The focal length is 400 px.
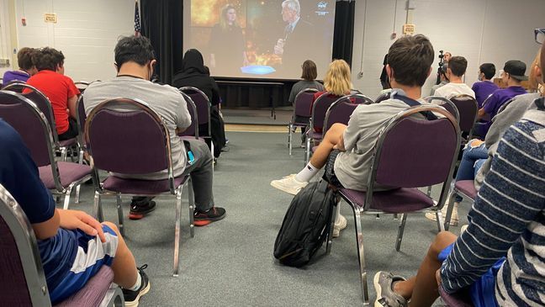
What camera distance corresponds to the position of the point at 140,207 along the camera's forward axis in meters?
2.86

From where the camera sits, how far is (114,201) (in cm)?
313

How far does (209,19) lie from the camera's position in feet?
25.2

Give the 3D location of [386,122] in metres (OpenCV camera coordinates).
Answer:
(0.50, -0.14, 1.75)

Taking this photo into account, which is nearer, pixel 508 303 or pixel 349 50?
pixel 508 303

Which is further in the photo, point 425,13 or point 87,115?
point 425,13

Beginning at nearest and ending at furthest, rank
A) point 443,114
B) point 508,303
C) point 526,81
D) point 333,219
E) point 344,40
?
point 508,303
point 443,114
point 333,219
point 526,81
point 344,40

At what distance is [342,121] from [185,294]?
1.97 meters

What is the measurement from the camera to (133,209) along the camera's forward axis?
283 centimetres

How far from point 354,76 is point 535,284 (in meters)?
7.95

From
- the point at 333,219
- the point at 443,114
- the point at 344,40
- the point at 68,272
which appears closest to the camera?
the point at 68,272

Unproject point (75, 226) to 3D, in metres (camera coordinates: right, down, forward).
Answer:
(-0.55, 0.21, 1.13)

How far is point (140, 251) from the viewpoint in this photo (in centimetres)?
231

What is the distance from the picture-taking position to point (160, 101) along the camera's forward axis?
2094 millimetres

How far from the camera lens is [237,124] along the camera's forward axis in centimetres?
747

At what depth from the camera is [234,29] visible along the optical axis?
305 inches

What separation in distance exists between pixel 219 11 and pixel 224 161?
4.13 metres

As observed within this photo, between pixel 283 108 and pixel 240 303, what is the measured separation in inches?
271

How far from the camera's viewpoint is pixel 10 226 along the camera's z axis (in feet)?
2.49

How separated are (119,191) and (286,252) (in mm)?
920

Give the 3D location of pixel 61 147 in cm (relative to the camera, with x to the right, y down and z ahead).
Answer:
(-163, -5, 312)

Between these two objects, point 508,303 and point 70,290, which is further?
point 70,290

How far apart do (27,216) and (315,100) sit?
10.6 feet
